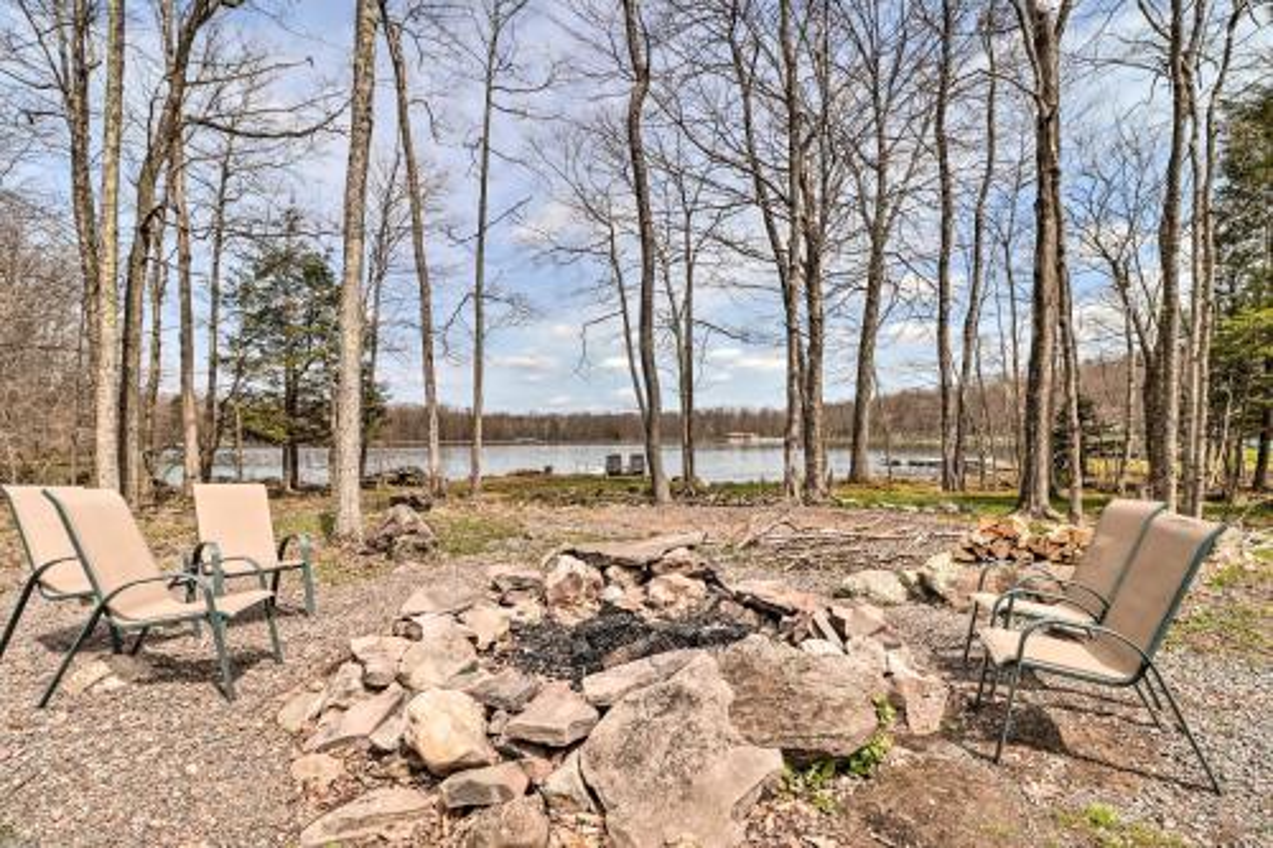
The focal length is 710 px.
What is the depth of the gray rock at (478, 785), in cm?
277.9
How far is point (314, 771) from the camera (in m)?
3.010
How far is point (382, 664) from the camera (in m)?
3.797
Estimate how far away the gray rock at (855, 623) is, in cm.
429.7
